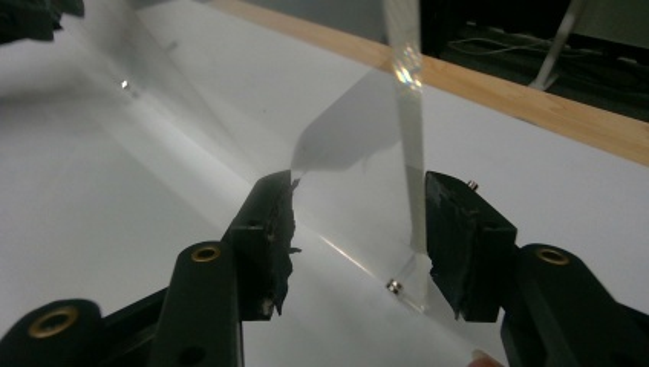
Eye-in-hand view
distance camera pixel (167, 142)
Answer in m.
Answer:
It's about 0.264 metres away.
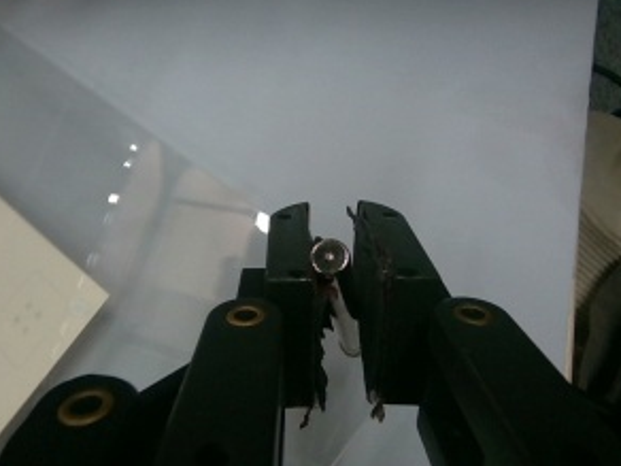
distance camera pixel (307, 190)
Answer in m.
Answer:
It's about 0.179 metres away.
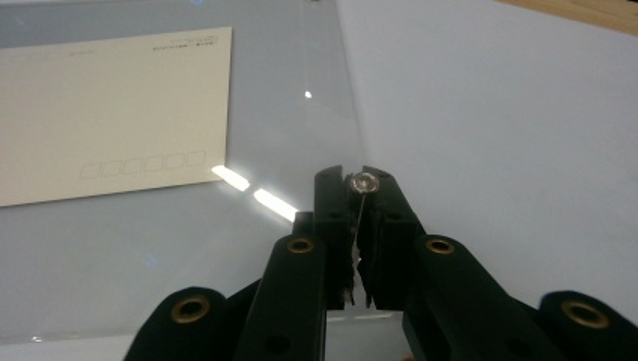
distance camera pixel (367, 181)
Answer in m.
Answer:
It's about 0.094 metres away.
